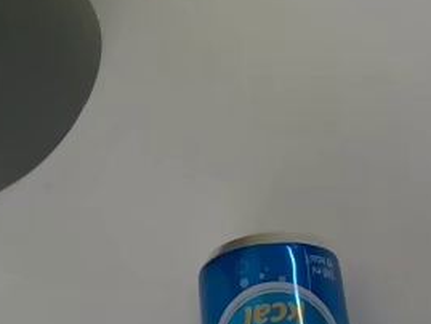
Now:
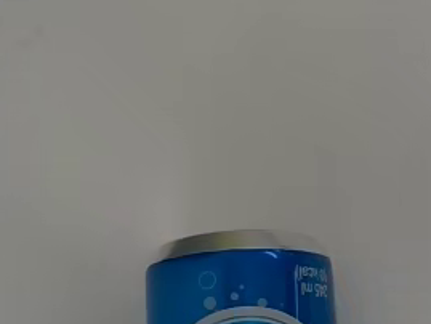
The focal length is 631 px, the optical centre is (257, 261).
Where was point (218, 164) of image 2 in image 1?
[252, 209]
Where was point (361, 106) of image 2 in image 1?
[358, 155]
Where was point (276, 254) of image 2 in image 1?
[292, 246]
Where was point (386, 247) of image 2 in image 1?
[386, 255]
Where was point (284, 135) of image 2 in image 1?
[301, 183]
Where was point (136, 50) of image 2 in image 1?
[187, 135]
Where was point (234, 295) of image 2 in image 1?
[261, 275]
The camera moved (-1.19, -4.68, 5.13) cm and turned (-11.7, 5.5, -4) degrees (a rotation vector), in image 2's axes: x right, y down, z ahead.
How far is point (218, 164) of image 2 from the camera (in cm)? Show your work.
Same point in image 1: (252, 209)
Lens distortion: small
With the camera's turn undone = (252, 209) rotated by (11.7, -5.5, 4) degrees = (198, 72)
Disparity in y = 72 - 164 = -92 px
Pixels from centre = 72 - 261 = -189 px
Depth = (focal length * move down - pixels from centre * move ahead) / disparity = (631 * (-4.68) - (-189) * 5.13) / (-92) = (-2953.08 - (-969.57)) / (-92) = -1983.51 / (-92) = 21.6 cm
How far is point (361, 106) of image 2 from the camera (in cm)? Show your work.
Same point in image 1: (358, 155)
Lens distortion: small
With the camera's turn undone = (358, 155) rotated by (11.7, -5.5, 4) degrees = (312, 24)
Disparity in y = 24 - 106 = -82 px
Pixels from centre = 24 - 261 = -237 px
Depth = (focal length * move down - pixels from centre * move ahead) / disparity = (631 * (-4.68) - (-237) * 5.13) / (-82) = (-2953.08 - (-1215.81)) / (-82) = -1737.27 / (-82) = 21.2 cm
